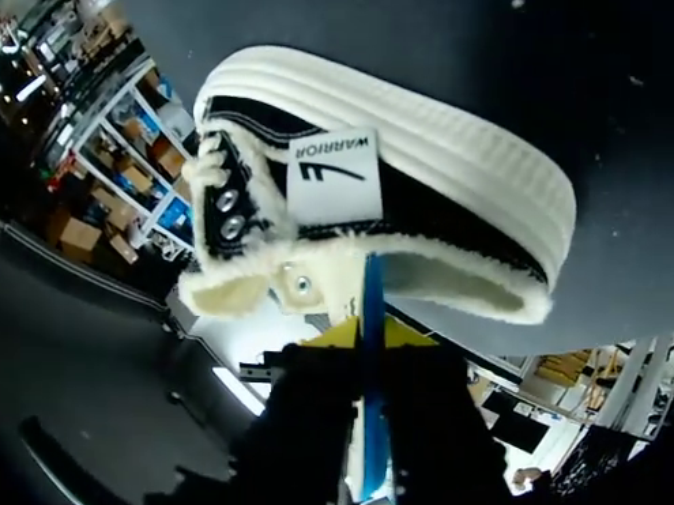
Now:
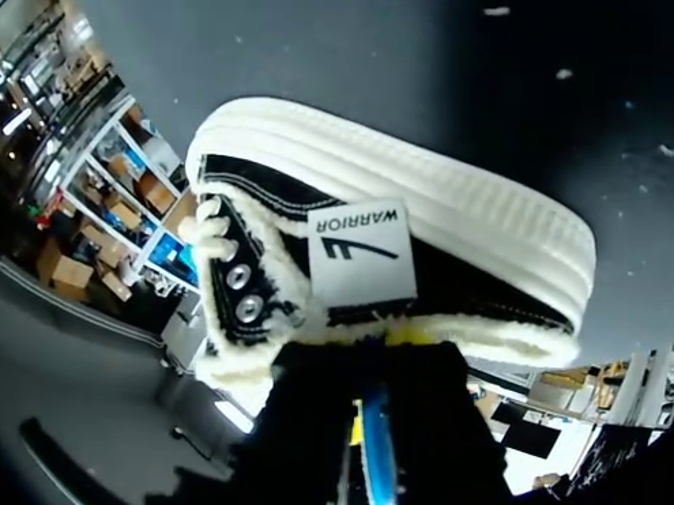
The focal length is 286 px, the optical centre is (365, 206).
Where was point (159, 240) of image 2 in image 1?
[169, 204]
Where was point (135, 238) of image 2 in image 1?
[145, 202]
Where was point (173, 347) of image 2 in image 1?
[176, 311]
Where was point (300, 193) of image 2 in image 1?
[288, 124]
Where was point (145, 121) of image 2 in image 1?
[161, 87]
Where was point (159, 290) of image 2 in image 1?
[166, 254]
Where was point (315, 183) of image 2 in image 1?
[301, 114]
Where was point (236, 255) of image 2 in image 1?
[227, 181]
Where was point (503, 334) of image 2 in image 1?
[466, 266]
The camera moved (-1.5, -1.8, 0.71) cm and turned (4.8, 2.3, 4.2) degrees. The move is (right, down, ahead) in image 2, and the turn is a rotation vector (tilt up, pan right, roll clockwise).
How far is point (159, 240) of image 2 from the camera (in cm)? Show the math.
In image 1: (169, 204)
Lens distortion: too large to triangulate
Depth by eye ≈ 249.4 cm
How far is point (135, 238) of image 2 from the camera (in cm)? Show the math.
In image 1: (145, 202)
Lens distortion: too large to triangulate
Depth by eye ≈ 229.9 cm
